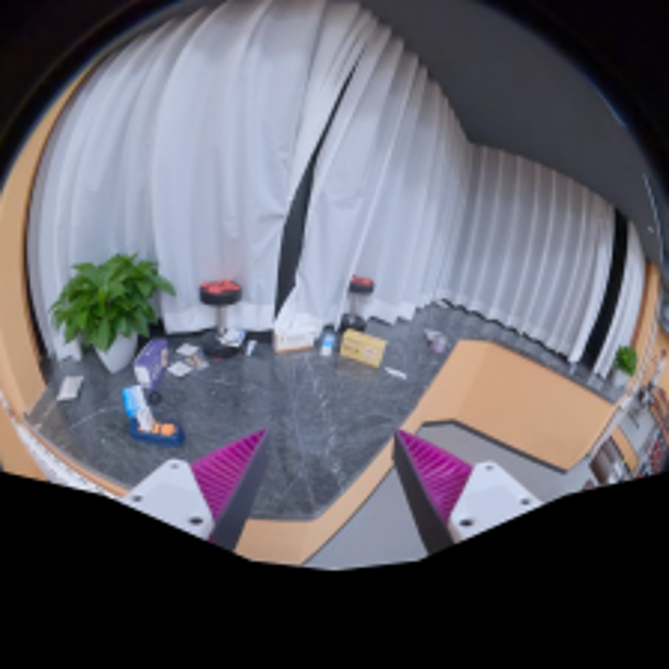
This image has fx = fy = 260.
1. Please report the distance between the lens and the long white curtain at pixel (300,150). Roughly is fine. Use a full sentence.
In this image, the depth of the long white curtain at pixel (300,150) is roughly 71cm.
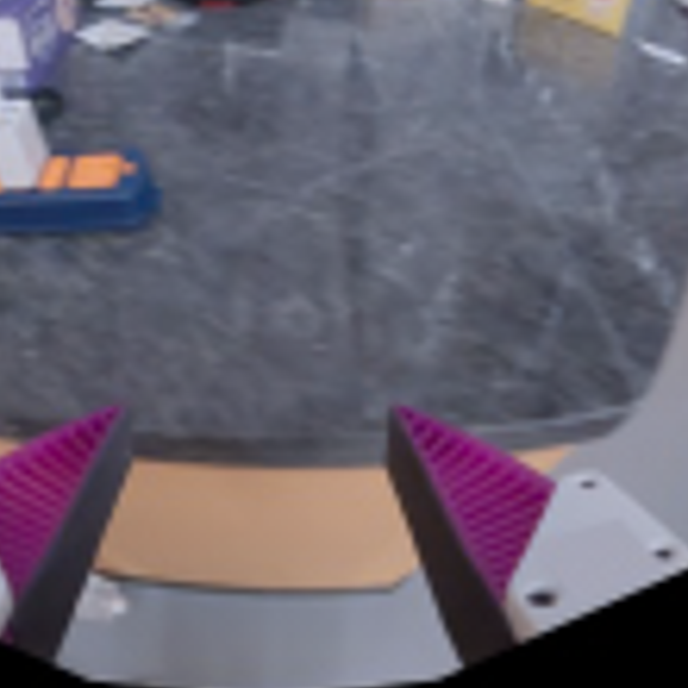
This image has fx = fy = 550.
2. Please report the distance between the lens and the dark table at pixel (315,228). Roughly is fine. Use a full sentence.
In this image, the depth of the dark table at pixel (315,228) is roughly 40cm.
